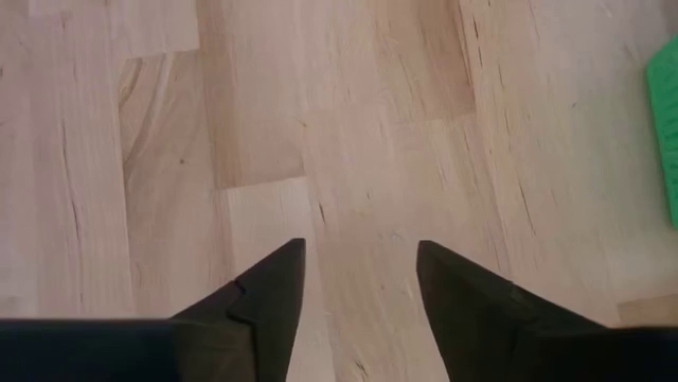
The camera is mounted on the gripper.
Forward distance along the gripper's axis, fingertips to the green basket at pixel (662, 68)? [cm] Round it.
8 centimeters from the fingertips.
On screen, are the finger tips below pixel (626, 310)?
No.
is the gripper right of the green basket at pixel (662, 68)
No
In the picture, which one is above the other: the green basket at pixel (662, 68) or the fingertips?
The green basket at pixel (662, 68) appears above the fingertips in the picture.
